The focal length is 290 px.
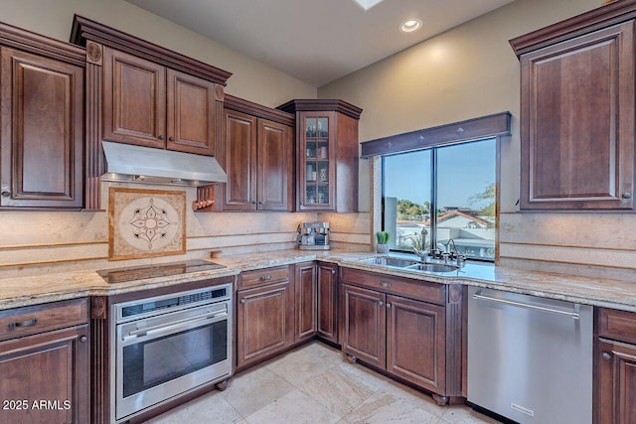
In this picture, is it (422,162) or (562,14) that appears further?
(422,162)

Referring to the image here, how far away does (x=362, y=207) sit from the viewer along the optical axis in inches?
143

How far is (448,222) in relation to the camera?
309 centimetres

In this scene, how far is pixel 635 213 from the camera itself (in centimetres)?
195

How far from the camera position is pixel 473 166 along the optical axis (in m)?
2.91

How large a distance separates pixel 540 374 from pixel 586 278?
32.0 inches

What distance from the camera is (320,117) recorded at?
3375 mm

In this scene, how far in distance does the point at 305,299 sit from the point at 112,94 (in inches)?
94.5

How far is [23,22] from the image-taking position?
2090 mm

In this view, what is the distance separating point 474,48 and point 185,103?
264cm

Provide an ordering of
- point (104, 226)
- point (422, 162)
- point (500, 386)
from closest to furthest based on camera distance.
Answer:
point (500, 386) → point (104, 226) → point (422, 162)

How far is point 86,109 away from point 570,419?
3.59m

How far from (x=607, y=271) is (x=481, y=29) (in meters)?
2.25

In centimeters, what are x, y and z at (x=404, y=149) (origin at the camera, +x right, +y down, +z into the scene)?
(94, -68, 318)

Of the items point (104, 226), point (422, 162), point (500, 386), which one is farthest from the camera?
point (422, 162)

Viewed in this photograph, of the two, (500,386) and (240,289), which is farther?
(240,289)

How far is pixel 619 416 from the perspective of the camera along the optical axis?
5.21 feet

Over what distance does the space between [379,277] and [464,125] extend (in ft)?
5.28

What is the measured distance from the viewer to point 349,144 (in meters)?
3.54

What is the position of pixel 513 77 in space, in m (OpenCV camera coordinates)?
(1.65, -1.14, 2.50)

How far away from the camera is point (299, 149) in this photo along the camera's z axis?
3.37 metres

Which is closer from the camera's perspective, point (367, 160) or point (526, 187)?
point (526, 187)

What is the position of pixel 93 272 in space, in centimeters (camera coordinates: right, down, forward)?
(-168, 45, 221)
